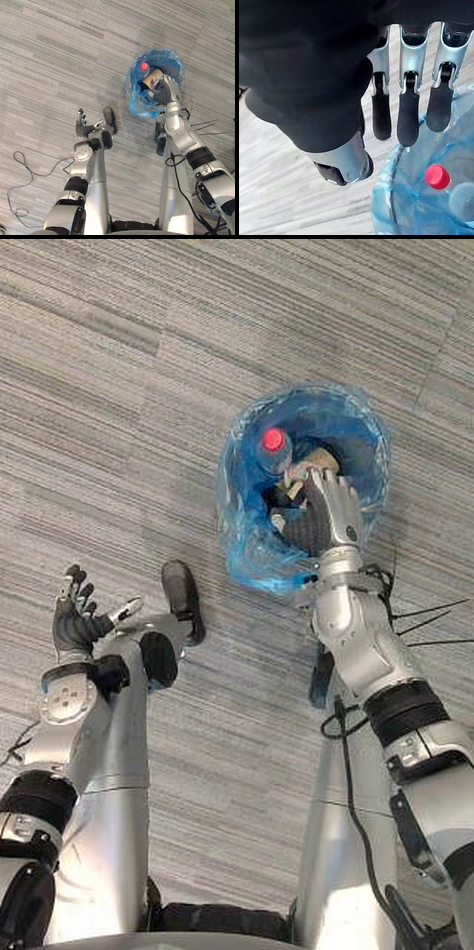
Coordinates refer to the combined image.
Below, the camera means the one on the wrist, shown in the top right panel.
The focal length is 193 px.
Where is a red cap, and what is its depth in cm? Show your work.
Pixel: (438, 176)
Endpoints: (429, 185), (445, 169)
Size in the image = √((445 - 429)² + (185 - 169)²) = 23 px
Actual size ≈ 3.0 cm
Depth = focal length × actual size / size in the image = 193 × 3.0 / 23 = 25.2 cm
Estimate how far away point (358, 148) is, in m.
0.086
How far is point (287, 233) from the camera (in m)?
0.727
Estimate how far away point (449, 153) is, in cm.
29.0
